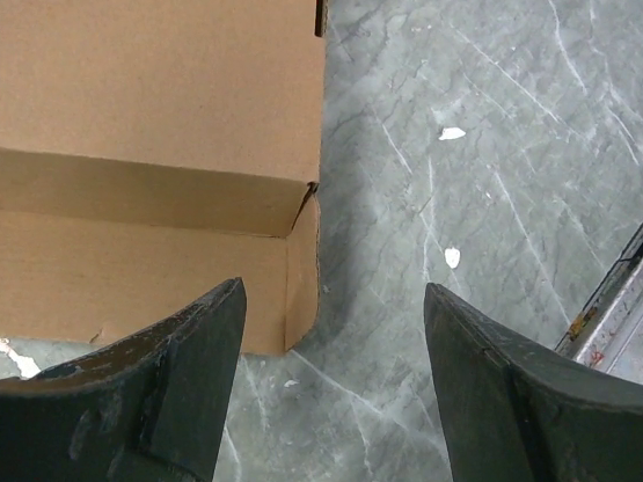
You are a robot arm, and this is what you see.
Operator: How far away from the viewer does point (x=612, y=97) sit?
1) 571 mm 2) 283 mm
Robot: 2
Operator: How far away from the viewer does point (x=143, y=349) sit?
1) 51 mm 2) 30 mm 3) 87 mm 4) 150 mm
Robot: 3
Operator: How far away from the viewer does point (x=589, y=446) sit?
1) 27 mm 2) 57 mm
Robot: 2
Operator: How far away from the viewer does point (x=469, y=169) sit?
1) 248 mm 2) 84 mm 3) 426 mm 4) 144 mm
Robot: 1
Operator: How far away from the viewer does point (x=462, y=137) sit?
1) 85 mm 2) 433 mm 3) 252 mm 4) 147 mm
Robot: 3
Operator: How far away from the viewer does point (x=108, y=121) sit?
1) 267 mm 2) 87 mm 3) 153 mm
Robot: 3
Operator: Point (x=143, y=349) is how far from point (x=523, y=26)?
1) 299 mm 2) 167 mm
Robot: 1
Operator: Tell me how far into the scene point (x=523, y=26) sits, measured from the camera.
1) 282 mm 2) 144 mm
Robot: 1
